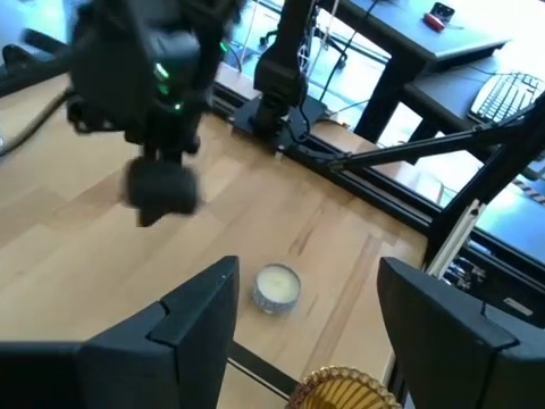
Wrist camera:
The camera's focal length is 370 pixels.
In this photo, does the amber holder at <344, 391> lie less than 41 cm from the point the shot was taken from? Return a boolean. true
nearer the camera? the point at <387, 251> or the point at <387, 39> the point at <387, 251>
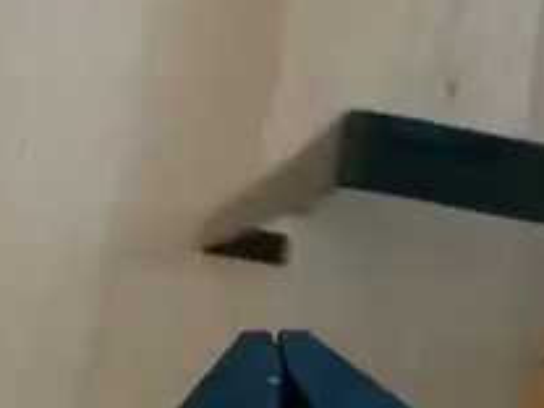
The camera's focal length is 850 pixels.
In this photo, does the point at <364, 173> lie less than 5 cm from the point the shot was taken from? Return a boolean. false
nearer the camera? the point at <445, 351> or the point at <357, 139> the point at <357, 139>
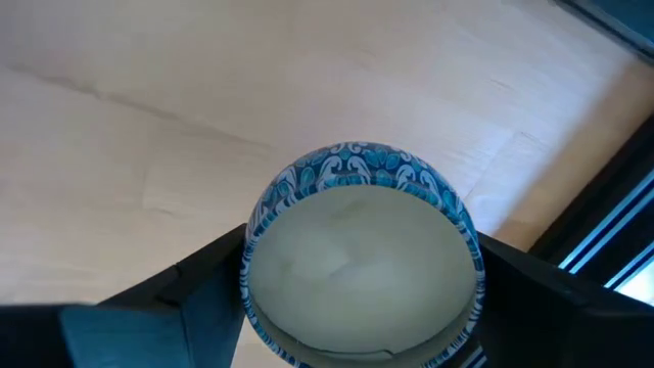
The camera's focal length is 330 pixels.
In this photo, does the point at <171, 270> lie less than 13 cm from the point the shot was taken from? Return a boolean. true
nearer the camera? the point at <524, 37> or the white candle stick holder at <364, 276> the white candle stick holder at <364, 276>
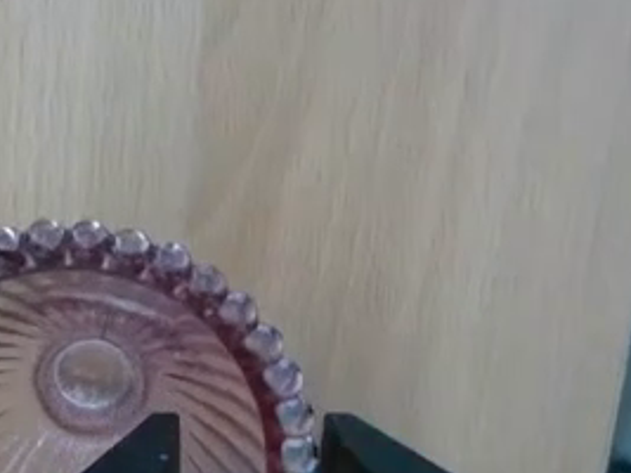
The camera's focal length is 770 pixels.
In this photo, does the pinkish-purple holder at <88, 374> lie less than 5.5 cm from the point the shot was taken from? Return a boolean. false
